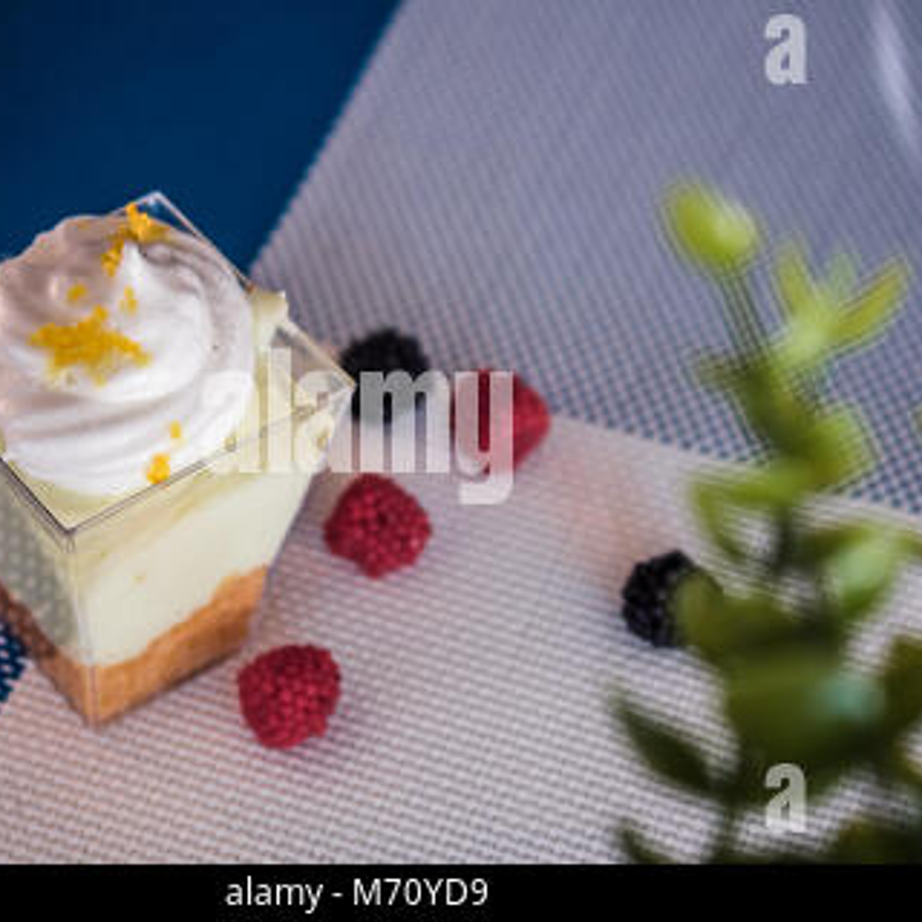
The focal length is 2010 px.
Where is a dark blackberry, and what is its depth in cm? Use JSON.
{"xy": [655, 597], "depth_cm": 38.0}
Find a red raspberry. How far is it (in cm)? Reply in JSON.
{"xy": [289, 695], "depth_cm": 36.7}
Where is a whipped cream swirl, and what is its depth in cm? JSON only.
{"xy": [108, 358], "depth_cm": 32.1}
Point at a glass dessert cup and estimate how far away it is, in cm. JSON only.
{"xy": [142, 540], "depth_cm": 33.5}
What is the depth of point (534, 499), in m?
0.407
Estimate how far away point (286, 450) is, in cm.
34.3
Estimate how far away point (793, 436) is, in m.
0.195
